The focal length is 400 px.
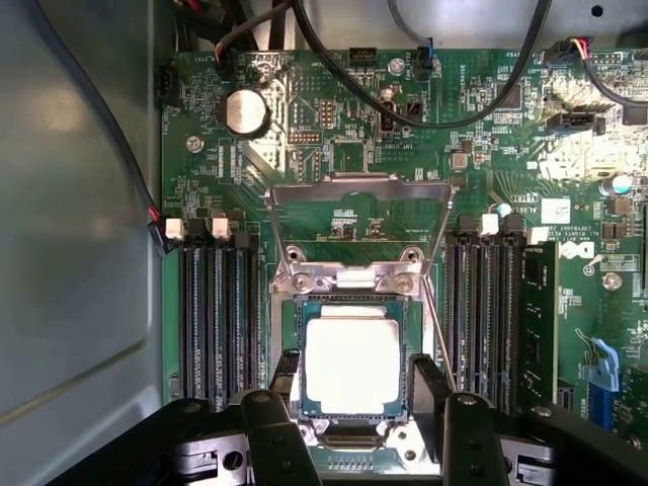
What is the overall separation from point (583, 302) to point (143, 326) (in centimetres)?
20.3

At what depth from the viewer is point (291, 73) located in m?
0.19

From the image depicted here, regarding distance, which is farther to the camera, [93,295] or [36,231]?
[93,295]

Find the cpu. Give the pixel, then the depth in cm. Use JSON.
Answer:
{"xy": [352, 365], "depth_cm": 18.0}

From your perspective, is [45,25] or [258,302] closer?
[45,25]

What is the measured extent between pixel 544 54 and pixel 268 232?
0.15 metres

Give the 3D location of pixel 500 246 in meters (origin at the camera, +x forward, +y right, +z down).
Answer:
(0.179, 0.080, 0.000)

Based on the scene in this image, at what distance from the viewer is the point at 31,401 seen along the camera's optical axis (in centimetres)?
11.2

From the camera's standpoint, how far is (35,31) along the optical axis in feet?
0.37

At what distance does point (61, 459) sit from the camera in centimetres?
12.5

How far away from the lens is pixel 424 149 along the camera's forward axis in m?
0.18

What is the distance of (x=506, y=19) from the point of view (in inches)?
7.79

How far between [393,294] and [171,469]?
0.393 ft

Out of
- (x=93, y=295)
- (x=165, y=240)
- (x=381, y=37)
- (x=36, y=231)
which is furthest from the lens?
(x=381, y=37)

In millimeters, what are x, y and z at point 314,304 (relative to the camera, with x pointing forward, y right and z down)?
(183, -4, 26)

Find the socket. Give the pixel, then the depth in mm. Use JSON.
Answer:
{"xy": [350, 279], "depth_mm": 181}

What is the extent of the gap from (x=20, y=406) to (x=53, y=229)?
0.05 meters

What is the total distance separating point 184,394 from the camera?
189mm

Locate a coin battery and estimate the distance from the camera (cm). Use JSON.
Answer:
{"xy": [245, 109], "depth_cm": 18.2}

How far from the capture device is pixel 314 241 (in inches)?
7.40
